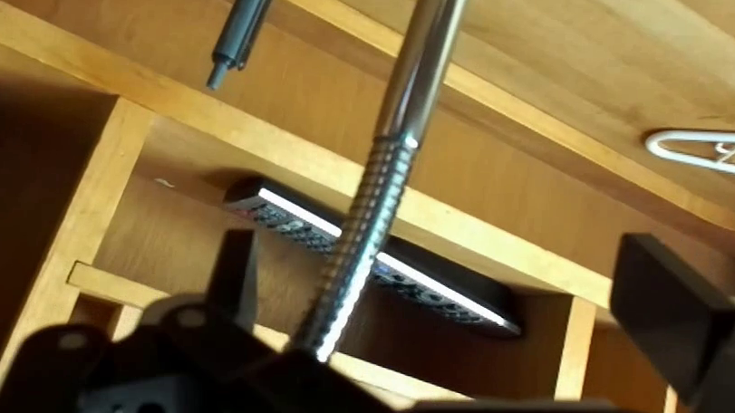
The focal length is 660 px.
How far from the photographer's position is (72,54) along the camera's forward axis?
0.276 metres

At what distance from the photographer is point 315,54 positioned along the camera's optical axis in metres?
0.493

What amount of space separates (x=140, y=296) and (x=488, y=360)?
23.7cm

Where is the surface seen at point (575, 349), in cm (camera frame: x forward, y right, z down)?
(39.3, 11.6, 8.1)

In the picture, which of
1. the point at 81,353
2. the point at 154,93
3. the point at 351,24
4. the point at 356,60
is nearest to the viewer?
the point at 81,353

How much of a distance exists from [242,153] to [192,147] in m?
0.031

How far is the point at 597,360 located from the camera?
1.512ft

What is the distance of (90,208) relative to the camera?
0.274m

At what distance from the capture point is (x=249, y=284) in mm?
136

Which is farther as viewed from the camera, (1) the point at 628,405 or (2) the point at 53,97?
(1) the point at 628,405

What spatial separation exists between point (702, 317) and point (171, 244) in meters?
0.354

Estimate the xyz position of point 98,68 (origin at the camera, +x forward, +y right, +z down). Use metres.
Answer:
(0.281, -0.118, -0.061)

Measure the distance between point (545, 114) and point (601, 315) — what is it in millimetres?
181

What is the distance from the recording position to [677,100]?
47.9cm

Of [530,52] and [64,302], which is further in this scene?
[530,52]

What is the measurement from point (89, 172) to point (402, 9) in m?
0.259

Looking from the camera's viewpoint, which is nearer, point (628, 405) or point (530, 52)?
point (628, 405)

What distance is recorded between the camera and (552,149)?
1.832 feet

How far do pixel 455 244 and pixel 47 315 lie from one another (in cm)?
20.8

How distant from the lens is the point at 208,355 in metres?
0.104

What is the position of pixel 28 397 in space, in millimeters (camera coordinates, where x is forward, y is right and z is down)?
(91, -48, 27)

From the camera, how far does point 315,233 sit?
0.355 metres

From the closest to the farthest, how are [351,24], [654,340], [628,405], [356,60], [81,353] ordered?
1. [81,353]
2. [654,340]
3. [628,405]
4. [351,24]
5. [356,60]
